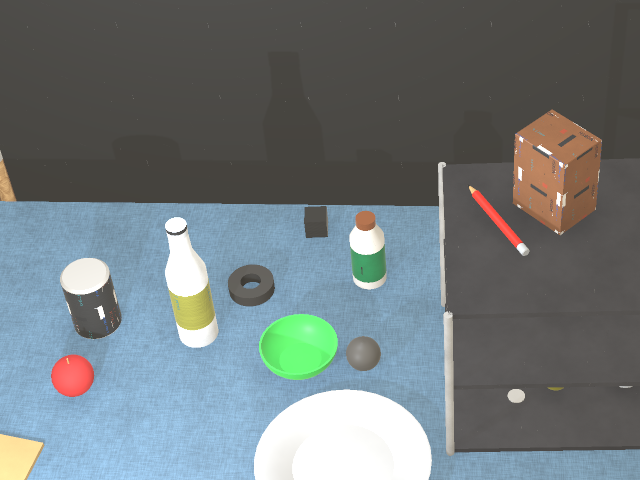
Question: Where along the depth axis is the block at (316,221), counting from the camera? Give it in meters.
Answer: approx. 2.18 m

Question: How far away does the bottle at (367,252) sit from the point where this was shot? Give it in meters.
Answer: approx. 2.06 m

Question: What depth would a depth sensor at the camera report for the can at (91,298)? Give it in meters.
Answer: approx. 2.02 m

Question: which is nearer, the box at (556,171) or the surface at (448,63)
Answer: the box at (556,171)

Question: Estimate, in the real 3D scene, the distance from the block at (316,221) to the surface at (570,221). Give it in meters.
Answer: approx. 0.53 m

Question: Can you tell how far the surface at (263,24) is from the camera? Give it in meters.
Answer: approx. 2.20 m

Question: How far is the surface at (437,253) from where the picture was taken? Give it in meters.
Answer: approx. 2.16 m

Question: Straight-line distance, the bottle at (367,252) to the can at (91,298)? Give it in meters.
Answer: approx. 0.42 m

